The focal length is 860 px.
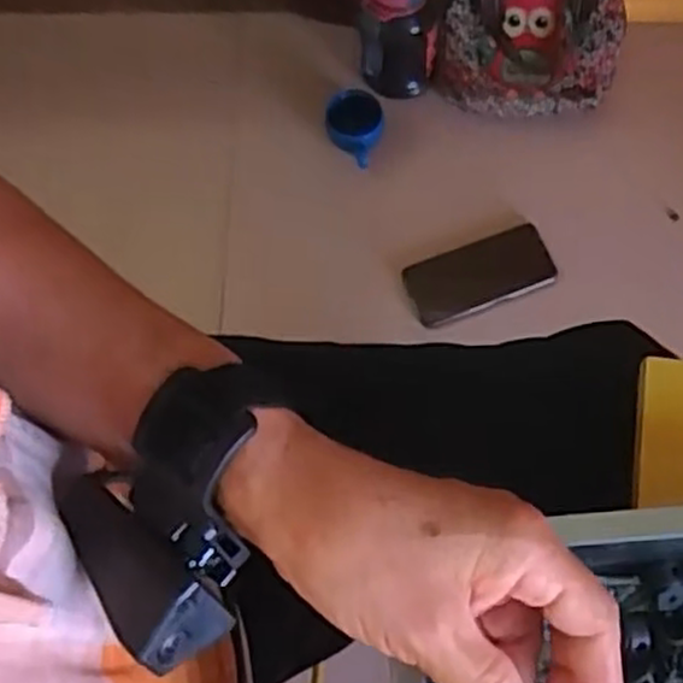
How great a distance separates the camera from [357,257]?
38.20 inches

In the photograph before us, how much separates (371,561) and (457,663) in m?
0.041

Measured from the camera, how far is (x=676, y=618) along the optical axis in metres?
0.342

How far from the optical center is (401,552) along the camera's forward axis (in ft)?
0.835

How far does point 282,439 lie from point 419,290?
70.2 cm

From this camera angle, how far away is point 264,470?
267mm

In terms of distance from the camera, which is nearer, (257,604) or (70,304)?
(70,304)

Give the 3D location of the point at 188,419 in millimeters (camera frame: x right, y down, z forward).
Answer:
(-46, 24, 275)

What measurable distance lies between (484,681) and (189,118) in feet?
2.930

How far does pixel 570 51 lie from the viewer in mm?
964

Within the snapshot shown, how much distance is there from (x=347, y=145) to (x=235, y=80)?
0.566ft

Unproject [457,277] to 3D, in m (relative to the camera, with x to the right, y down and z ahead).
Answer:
(0.133, -0.072, 0.951)

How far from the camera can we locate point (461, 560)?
0.840ft

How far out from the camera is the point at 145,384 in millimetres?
288

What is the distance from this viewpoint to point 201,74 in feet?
3.496

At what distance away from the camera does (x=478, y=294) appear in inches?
37.30

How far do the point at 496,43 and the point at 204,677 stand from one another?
810 mm

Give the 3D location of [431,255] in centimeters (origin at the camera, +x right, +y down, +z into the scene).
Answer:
(10.6, -9.6, 96.0)

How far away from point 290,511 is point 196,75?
0.902m
